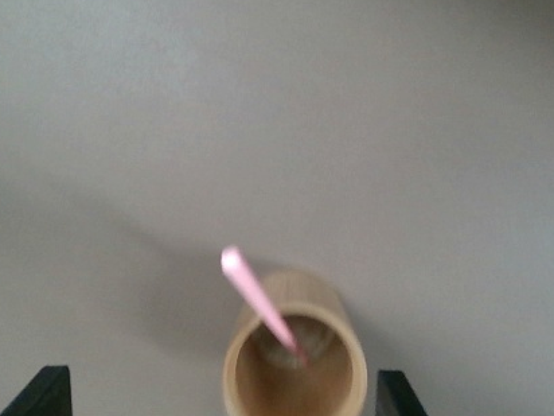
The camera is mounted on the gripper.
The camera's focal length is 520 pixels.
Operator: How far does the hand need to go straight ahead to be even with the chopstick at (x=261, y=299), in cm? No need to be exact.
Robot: about 10 cm
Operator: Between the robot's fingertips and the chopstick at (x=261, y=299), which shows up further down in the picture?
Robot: the robot's fingertips
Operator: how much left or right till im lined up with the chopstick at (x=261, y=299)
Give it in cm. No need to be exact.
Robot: right: 1 cm
